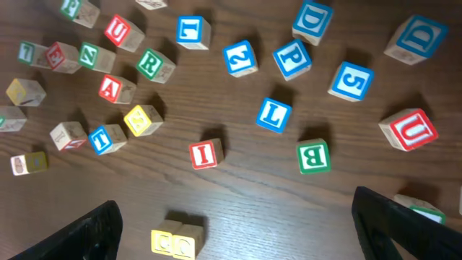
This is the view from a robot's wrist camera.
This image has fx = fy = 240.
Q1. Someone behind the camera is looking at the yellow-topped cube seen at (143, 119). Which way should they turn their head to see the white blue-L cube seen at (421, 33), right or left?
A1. right

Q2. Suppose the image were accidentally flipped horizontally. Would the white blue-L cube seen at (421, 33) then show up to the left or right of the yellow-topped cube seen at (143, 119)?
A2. left

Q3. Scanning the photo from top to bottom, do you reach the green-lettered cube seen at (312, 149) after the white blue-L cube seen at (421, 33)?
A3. yes

